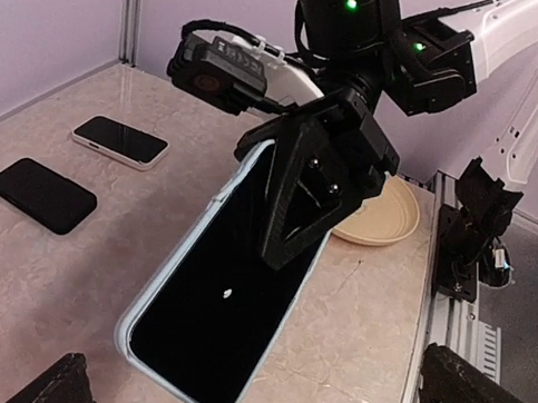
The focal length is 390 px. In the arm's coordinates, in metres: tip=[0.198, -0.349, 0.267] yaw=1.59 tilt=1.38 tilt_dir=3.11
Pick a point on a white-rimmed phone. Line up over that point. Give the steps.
White-rimmed phone: at (198, 331)
Going straight down, the gripper lands: below the image
Error right in the image ≈ -0.013 m
Error up in the image ≈ 0.052 m
Image right, in the arm's axes = (cos(yaw), sin(yaw)) = (cos(1.59), sin(1.59)) = (-0.019, 1.000)
Image up, in the arm's axes = (-sin(yaw), cos(yaw)) = (-1.000, -0.019)
Move = error right * image right + error up * image up = -0.013 * (-0.019, 1.000) + 0.052 * (-1.000, -0.019) = (-0.052, -0.014) m
New position = tip + move = (0.198, -0.349) + (-0.052, -0.014) = (0.146, -0.363) m
Distance to move = sqrt((-0.052)^2 + (-0.014)^2) = 0.054 m
Lined up before the move (within 0.02 m)? 0.054 >= 0.02, so no
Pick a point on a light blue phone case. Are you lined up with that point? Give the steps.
Light blue phone case: at (124, 326)
Going straight down, the gripper lands: below the image
Error right in the image ≈ -0.045 m
Error up in the image ≈ 0.041 m
Image right, in the arm's axes = (cos(yaw), sin(yaw)) = (cos(1.59), sin(1.59)) = (-0.019, 1.000)
Image up, in the arm's axes = (-sin(yaw), cos(yaw)) = (-1.000, -0.019)
Move = error right * image right + error up * image up = -0.045 * (-0.019, 1.000) + 0.041 * (-1.000, -0.019) = (-0.040, -0.046) m
New position = tip + move = (0.198, -0.349) + (-0.040, -0.046) = (0.158, -0.395) m
Distance to move = sqrt((-0.040)^2 + (-0.046)^2) = 0.061 m
Lined up (within 0.02 m)? 0.061 >= 0.02, so no
